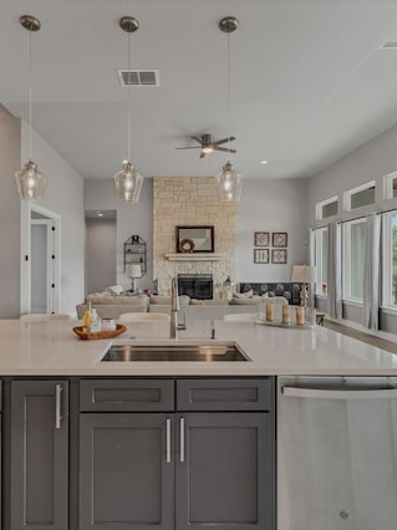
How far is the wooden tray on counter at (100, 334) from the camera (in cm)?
222.9
